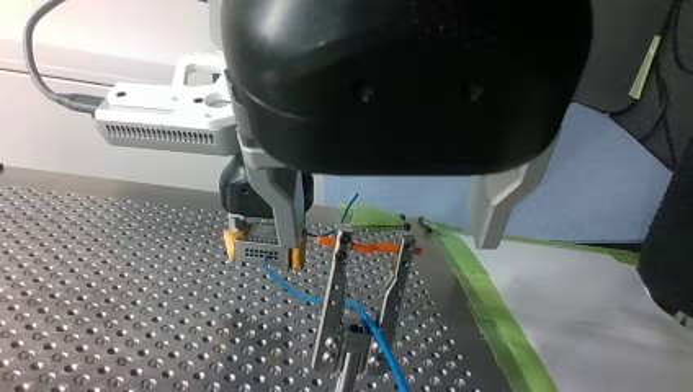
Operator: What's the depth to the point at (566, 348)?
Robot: 45.8 centimetres.
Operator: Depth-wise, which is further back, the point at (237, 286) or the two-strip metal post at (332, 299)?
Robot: The point at (237, 286) is more distant.
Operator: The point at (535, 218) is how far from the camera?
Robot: It's 77.1 centimetres away.
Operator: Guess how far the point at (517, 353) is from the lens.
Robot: The camera is 43.0 centimetres from the point at (517, 353).
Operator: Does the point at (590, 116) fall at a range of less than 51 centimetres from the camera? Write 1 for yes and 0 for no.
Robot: 0
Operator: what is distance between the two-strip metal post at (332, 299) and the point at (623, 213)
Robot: 76.2 centimetres or so.
